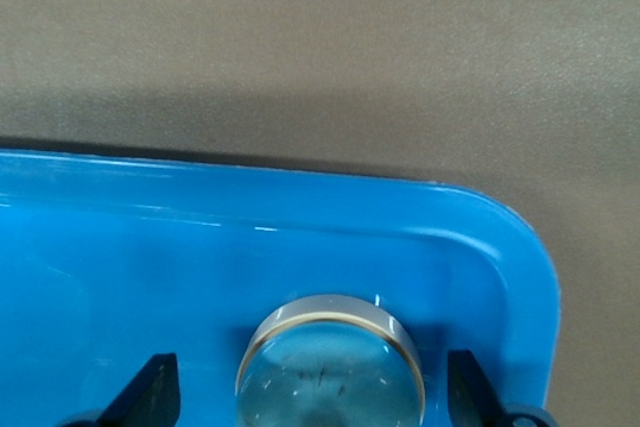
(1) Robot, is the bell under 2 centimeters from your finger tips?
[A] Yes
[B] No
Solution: [B]
